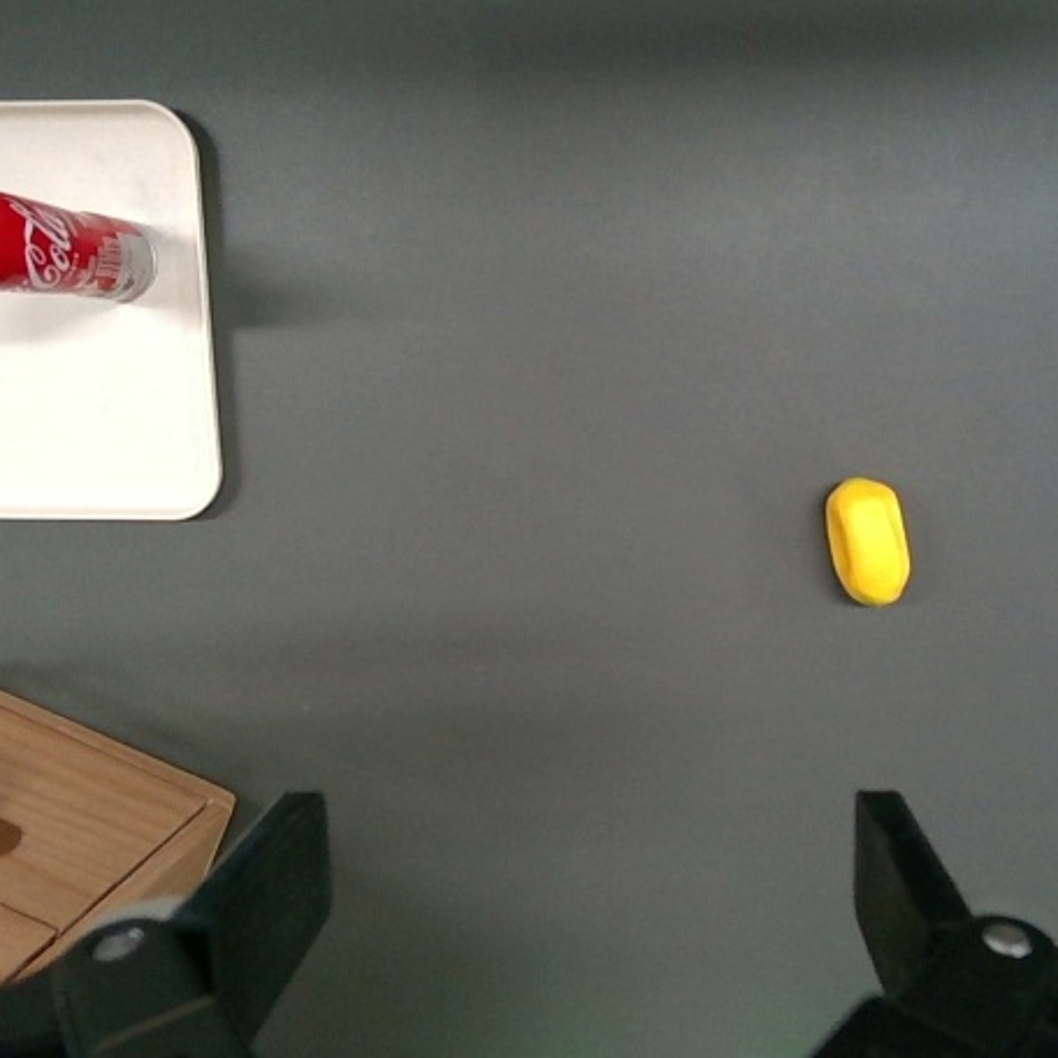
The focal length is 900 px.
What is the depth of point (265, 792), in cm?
63.1
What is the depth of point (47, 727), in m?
0.61
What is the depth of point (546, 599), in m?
0.60
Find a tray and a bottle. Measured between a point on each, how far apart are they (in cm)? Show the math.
Tray: at (47, 409), depth ≈ 59.2 cm
Bottle: at (24, 247), depth ≈ 46.3 cm
Gap across the image ≈ 10.3 cm
Depth gap = 59.2 - 46.3 = 12.9 cm
Total distance = sqrt(gap across the image^2 + depth gap^2) = sqrt(10.3^2 + 12.9^2) = 16.5 cm
